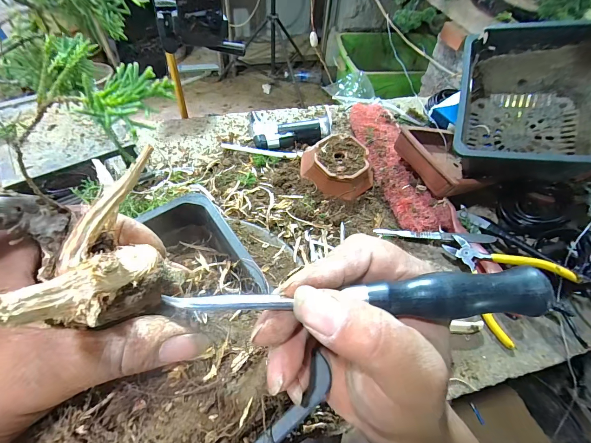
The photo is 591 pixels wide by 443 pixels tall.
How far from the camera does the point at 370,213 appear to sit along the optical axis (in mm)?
416

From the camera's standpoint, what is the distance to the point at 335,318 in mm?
127

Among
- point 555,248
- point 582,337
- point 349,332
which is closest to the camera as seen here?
point 349,332

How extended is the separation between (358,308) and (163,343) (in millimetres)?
90

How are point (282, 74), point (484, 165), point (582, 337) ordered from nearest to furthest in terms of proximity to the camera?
point (582, 337) → point (484, 165) → point (282, 74)

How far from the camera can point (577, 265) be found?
13.42 inches

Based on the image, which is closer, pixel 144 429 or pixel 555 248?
pixel 144 429

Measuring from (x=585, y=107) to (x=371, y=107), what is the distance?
28.6 centimetres

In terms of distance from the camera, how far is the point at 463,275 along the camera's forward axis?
0.142 metres

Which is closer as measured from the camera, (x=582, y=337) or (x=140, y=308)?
(x=140, y=308)

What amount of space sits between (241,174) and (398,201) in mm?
220

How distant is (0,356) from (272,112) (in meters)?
0.500

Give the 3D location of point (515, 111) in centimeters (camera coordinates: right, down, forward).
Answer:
(33.4, -16.8, 46.2)

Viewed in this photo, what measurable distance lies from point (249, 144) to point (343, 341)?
416 mm

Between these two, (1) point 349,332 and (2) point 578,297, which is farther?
(2) point 578,297

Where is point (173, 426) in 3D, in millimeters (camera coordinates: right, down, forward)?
(-54, 91, 135)

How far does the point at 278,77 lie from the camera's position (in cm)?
182.9

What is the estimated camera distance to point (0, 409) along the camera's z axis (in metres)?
0.112

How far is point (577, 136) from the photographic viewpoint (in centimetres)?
41.9

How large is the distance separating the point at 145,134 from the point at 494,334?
0.552 meters

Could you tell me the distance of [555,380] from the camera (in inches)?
33.59

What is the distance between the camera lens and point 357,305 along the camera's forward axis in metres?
0.132

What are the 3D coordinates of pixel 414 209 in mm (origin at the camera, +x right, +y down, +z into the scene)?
(154, -15, 395)
